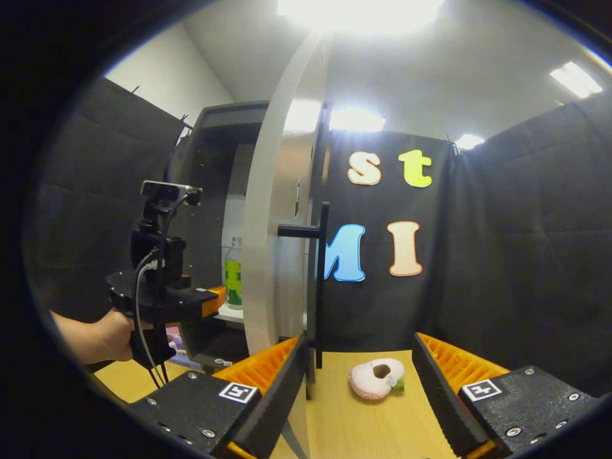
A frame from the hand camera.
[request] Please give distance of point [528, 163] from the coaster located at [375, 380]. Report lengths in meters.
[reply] Point [528, 163] and the coaster located at [375, 380] sit about 1.104 meters from each other.
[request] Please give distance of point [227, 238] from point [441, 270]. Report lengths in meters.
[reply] Point [227, 238] and point [441, 270] sit about 1.057 meters from each other.
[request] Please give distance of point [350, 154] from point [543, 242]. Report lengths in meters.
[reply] Point [350, 154] and point [543, 242] sit about 1.080 meters from each other.
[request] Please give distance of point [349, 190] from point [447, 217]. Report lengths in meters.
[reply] Point [349, 190] and point [447, 217] sit about 0.556 meters from each other.
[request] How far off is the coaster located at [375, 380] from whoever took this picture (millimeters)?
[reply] The camera is separated from the coaster located at [375, 380] by 465 millimeters.
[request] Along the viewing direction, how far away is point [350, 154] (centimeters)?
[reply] The z-distance from the camera to point [350, 154] is 117.1 centimeters.
